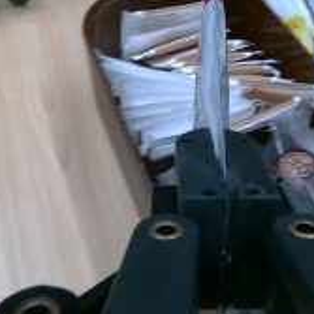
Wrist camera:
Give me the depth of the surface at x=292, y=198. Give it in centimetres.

18.4cm

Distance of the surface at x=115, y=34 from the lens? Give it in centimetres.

26.8cm

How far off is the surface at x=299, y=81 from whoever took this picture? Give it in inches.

9.8in

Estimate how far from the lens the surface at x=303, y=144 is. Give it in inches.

7.9in

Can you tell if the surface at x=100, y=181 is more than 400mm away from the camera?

no

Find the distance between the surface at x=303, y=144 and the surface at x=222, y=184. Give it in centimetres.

13.1cm

